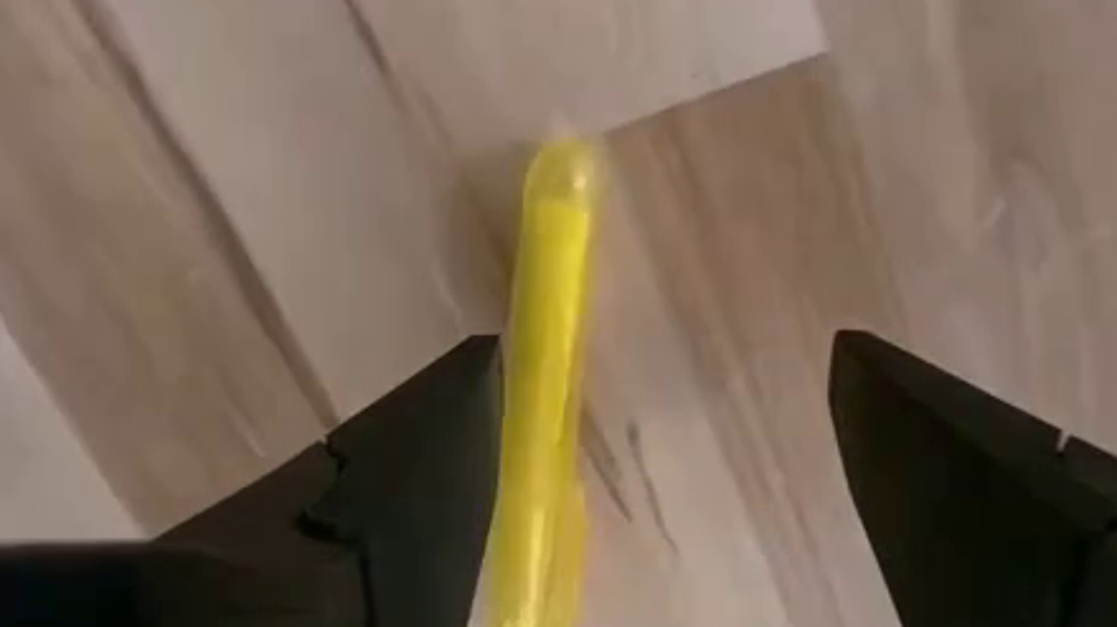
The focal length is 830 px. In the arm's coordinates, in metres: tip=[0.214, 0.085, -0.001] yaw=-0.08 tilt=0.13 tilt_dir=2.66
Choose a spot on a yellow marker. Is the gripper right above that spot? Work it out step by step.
Yellow marker: at (544, 399)
Where the gripper would land: (684, 289)
Offset right in the picture ≈ -0.020 m
Offset up in the picture ≈ -0.014 m
Picture right, in the arm's axes = (cos(yaw), sin(yaw)) = (cos(-0.08), sin(-0.08)) = (0.997, -0.080)
Picture up, in the arm's axes = (-sin(yaw), cos(yaw)) = (0.080, 0.997)
Move = offset right · picture right + offset up · picture up = -0.020 · (0.997, -0.080) + (-0.014) · (0.080, 0.997) = (-0.021, -0.012) m
New position = tip + move = (0.214, 0.085) + (-0.021, -0.012) = (0.193, 0.073) m
Length of the move = √((-0.021)² + (-0.012)²) = 0.024 m
Lined up (within 0.02 m)? 0.024 ≥ 0.02, so no
